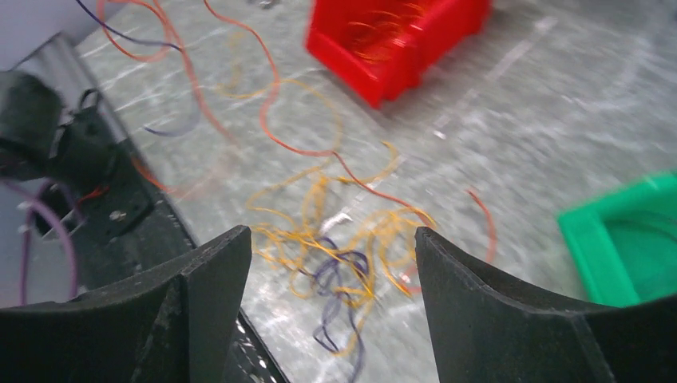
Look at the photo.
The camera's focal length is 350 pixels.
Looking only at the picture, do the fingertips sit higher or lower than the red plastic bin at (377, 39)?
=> Lower
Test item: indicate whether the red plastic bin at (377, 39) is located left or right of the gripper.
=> Right
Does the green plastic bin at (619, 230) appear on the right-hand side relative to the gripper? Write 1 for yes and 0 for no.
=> 1
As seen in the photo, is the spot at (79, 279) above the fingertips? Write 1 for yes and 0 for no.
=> 0
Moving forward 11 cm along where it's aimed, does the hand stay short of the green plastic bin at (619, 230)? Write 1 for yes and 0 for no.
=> 0
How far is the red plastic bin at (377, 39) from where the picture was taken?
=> 39.4 cm
